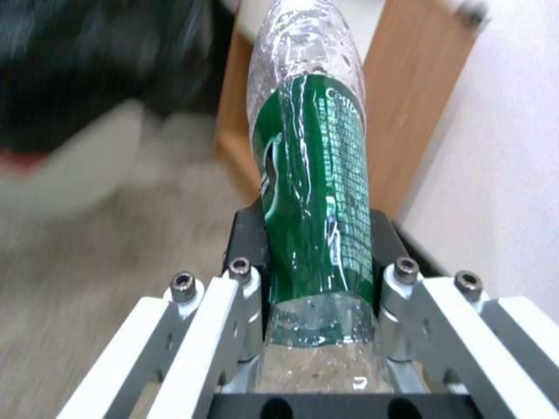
Prompt: depth of the point at (377, 89)
Response: About 46.7 cm.

Prompt: Which one's further back, the point at (244, 189) or the point at (84, 262)?
Response: The point at (244, 189).

Prompt: Going by depth from the camera, is the point at (128, 204) the nearer one relative to the point at (206, 104)?
Response: Yes.

Prompt: In this picture, how far from the camera is the point at (375, 163)?
Response: About 56.7 cm.

Prompt: How far back from the lens is the point at (525, 73)?
Response: About 58.6 cm.

